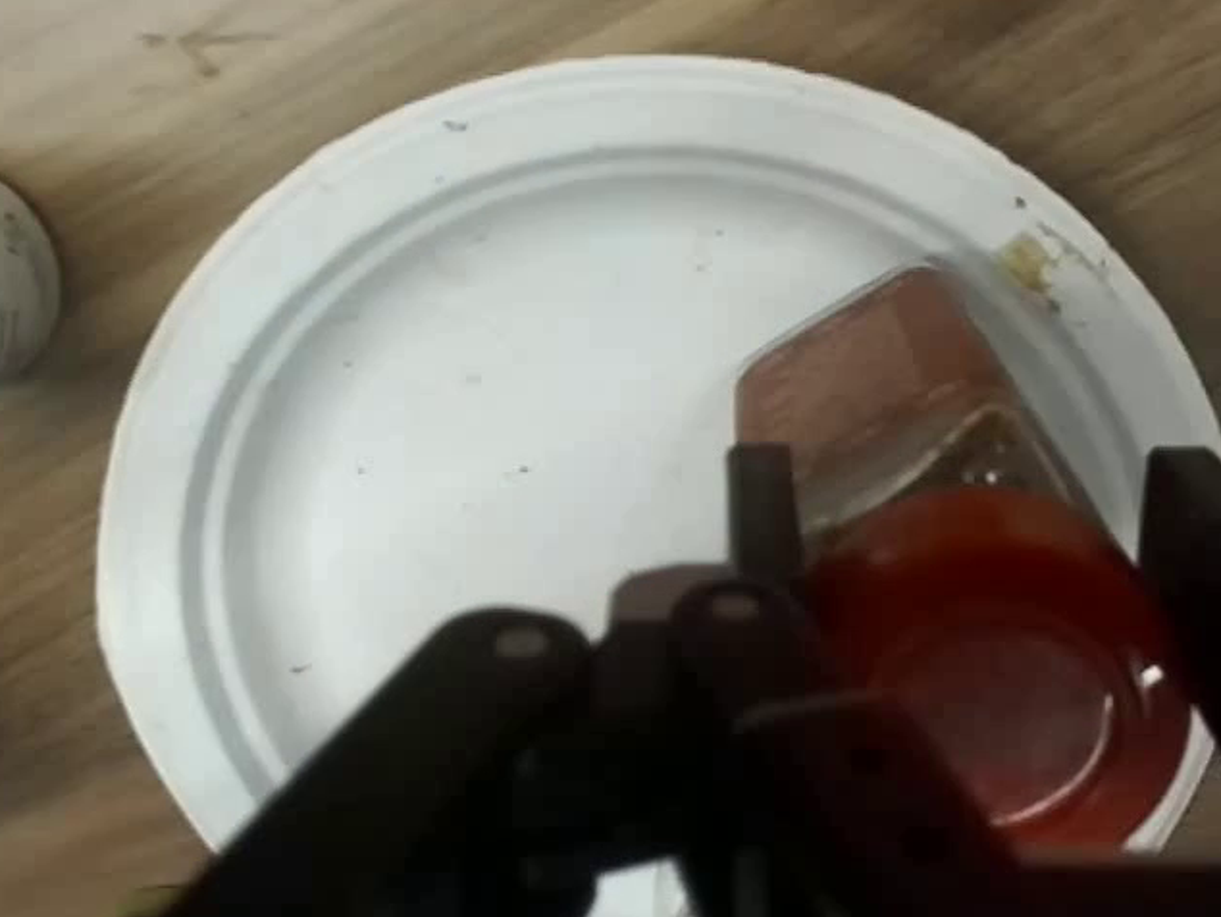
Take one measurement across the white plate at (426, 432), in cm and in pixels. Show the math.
Actual size ≈ 19.3 cm
Edges: (99, 548), (1081, 217)
Apparent size = √((1081 − 99)² + (548 − 217)²) = 1036 px
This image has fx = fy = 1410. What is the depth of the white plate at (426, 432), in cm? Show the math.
Distance = focal length × actual size ÷ apparent size = 1410 × 19.3 ÷ 1036 = 26.3 cm
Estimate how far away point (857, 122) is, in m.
0.238
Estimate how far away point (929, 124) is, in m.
0.238
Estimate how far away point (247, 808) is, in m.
0.289
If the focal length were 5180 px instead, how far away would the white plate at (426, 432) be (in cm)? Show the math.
Distance = focal length × actual size ÷ apparent size = 5180 × 19.3 ÷ 1036 = 96.5 cm
